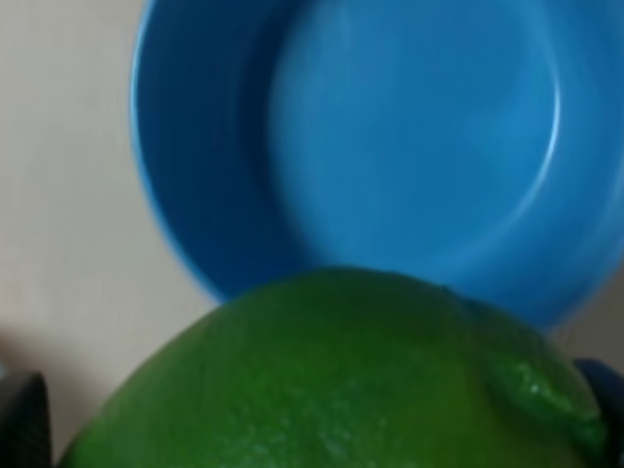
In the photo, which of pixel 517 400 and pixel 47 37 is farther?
pixel 47 37

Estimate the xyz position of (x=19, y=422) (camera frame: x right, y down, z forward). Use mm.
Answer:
(-36, 23, 103)

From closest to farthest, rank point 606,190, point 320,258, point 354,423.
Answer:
point 354,423 < point 606,190 < point 320,258

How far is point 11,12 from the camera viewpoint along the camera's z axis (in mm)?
240

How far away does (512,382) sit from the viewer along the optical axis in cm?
9.4

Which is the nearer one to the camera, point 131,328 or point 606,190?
point 606,190

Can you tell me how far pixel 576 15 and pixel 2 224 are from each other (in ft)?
0.559

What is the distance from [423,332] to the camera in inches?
3.68

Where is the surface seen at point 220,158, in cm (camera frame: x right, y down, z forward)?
(-2.4, -2.0, 21.8)

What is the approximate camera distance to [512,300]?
20.8cm

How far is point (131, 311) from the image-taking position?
246mm

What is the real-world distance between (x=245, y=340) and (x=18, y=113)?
17.6cm

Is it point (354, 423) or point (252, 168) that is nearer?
point (354, 423)

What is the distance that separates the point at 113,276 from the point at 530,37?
13.4cm

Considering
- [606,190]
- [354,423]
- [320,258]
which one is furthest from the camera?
[320,258]

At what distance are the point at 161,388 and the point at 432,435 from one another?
0.030 meters

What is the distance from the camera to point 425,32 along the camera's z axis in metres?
0.220

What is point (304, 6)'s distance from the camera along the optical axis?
0.220 meters

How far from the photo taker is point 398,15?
8.67 inches

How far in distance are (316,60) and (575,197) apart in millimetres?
75

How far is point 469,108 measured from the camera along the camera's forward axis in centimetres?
22.2

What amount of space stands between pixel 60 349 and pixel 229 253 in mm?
76

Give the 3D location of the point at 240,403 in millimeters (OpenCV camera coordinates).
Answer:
(-7, 18, 87)
